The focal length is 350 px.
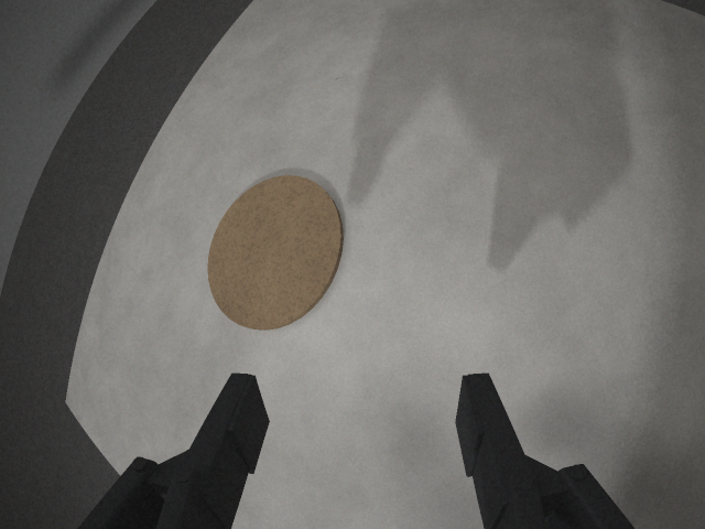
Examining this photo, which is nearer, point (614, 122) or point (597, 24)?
point (614, 122)

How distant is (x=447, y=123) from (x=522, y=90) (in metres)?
0.06

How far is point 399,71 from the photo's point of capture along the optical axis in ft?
0.74

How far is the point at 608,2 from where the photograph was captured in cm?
18.1

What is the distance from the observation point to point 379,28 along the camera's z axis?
249 mm

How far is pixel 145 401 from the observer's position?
0.23 meters

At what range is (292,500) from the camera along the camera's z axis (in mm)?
168

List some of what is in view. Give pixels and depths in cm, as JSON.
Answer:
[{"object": "coaster", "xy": [275, 252], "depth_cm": 21.0}]

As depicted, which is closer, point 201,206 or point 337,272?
point 337,272

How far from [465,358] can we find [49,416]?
2806 mm

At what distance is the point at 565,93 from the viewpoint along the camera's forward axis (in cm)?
17.5

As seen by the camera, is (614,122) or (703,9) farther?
(703,9)

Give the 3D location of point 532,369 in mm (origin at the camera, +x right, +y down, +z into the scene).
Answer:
(83, 50, 145)

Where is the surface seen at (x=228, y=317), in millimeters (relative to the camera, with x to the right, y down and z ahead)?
(-77, 33, 211)

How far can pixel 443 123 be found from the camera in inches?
7.85

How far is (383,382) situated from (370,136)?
5.83 inches

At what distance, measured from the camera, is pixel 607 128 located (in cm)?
16.0

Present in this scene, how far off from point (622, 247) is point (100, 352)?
1.307 ft
